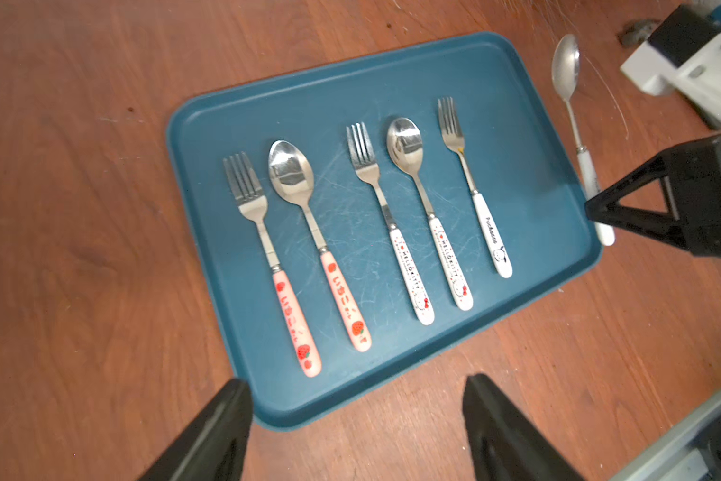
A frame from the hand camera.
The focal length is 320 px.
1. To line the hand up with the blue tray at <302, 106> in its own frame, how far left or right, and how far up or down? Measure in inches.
Move 2 in to the left and 1 in up.
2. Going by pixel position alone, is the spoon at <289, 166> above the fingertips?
Yes.
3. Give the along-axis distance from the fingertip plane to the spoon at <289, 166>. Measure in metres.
0.20 m or so.
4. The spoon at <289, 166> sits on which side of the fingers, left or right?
Left, I think.
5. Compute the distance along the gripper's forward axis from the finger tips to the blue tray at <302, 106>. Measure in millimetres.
251 mm in the pointing direction.
